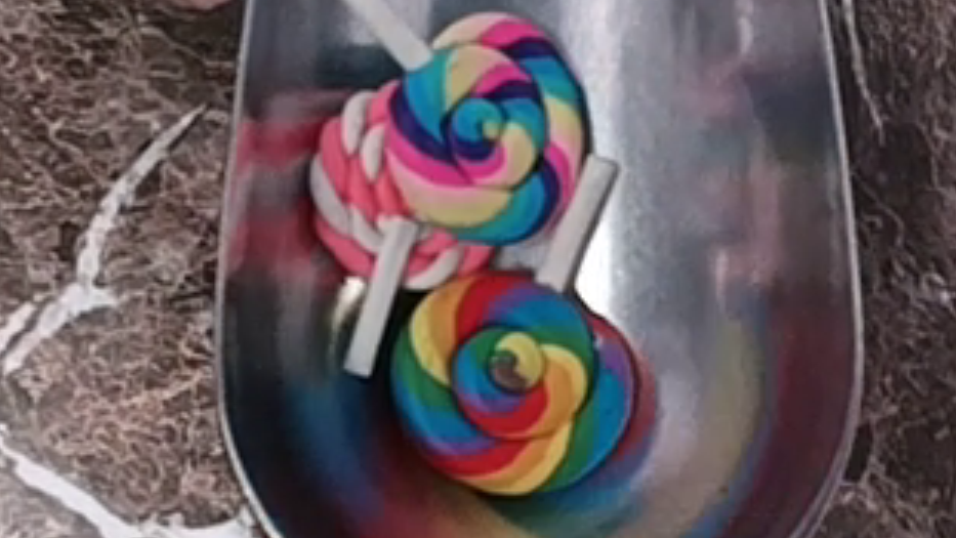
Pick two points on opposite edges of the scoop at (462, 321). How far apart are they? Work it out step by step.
Physical size ≈ 5.8 cm
Endpoints: (219, 321), (856, 321)
Apparent size = 856 - 219 = 637 px
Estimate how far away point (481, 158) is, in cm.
10.5
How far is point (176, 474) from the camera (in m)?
0.221
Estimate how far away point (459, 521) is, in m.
0.094
